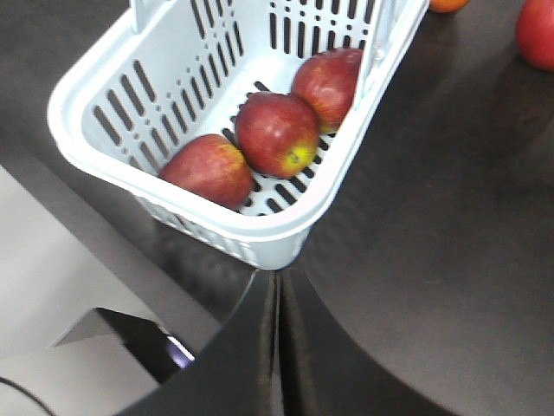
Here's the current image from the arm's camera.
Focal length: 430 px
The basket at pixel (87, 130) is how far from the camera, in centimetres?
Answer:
29.1 centimetres.
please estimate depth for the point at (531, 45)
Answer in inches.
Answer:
16.3 inches.
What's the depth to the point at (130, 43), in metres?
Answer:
0.323 metres.
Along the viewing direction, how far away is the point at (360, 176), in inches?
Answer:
15.6 inches.
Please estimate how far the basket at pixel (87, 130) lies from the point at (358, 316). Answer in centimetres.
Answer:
23.6 centimetres.
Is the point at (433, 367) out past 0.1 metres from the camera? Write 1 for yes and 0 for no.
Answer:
1
